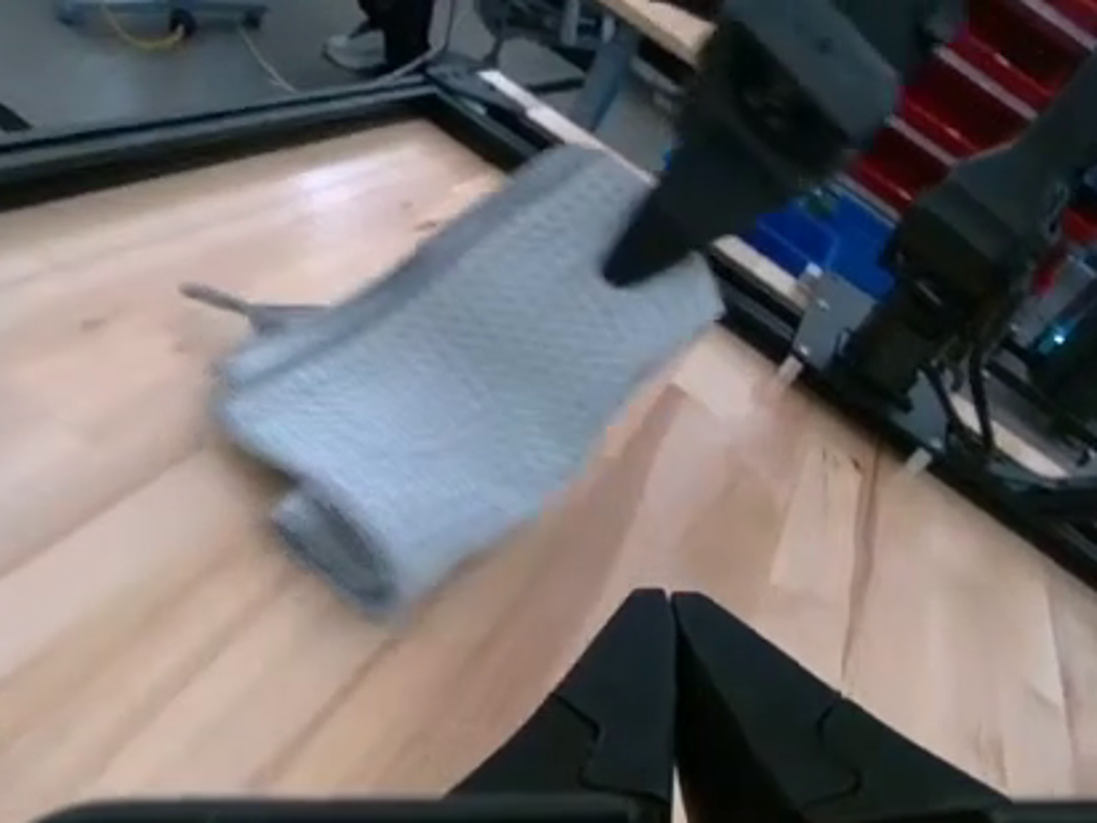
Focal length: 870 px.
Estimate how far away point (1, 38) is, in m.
1.893
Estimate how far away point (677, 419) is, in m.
0.469
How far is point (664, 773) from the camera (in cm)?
6.6
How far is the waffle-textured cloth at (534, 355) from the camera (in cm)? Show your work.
True size ≈ 18.2 cm
Endpoints: (261, 460), (714, 287)
Apparent size = √((714 - 261)² + (460 - 287)²) = 485 px
Distance = focal length · true size / apparent size = 870 · 18.2 / 485 = 32.6 cm
